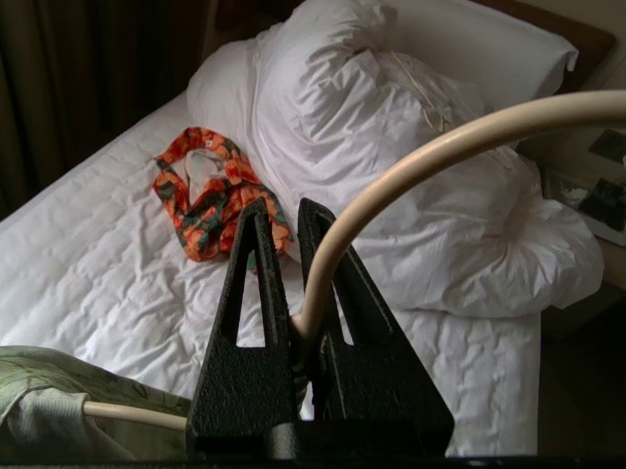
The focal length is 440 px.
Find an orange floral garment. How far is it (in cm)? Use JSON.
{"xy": [205, 219], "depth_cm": 95.2}
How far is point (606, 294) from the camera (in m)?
1.425
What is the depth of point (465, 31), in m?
1.115
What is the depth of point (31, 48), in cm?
145.7
